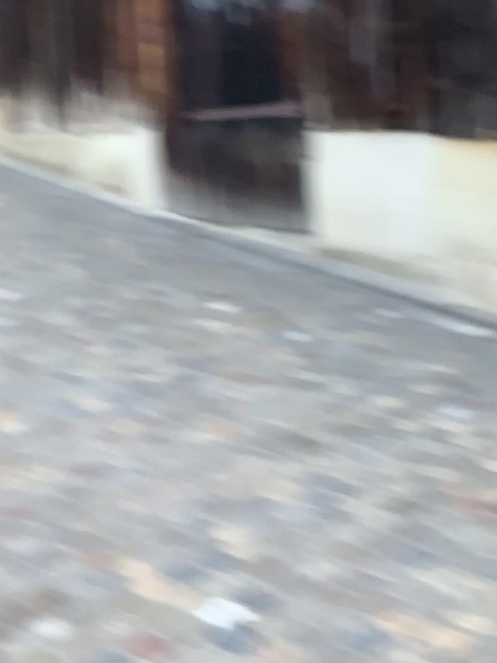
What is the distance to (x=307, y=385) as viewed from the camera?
4.38m

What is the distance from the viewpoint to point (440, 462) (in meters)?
3.62

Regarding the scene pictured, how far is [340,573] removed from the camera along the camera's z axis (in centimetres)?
297

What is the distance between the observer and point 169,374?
454 cm

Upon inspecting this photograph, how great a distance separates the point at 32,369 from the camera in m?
4.60

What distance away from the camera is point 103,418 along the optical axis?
4072 mm

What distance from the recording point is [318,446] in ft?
12.4

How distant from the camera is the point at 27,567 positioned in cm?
306

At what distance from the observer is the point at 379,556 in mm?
3049
